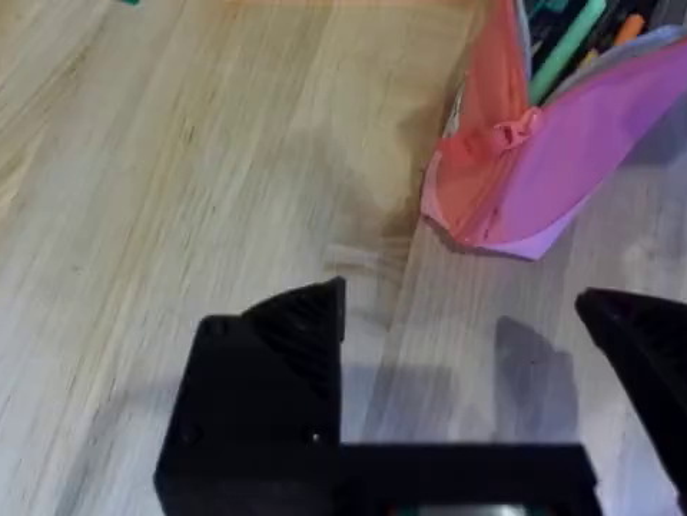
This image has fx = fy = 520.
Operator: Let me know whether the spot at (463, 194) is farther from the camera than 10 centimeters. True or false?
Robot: true
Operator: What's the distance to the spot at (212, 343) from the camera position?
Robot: around 11.2 centimeters
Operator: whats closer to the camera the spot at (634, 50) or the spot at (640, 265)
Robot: the spot at (634, 50)
